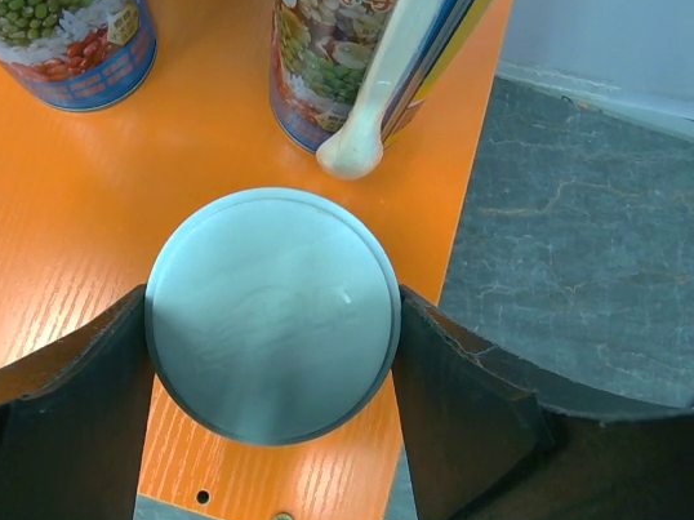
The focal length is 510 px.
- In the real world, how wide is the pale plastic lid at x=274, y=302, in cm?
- 6.4 centimeters
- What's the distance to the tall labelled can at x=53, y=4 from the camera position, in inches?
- 6.1 inches
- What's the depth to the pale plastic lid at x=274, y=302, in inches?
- 4.9 inches
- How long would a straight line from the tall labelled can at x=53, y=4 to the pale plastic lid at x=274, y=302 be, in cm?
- 11.8 centimeters
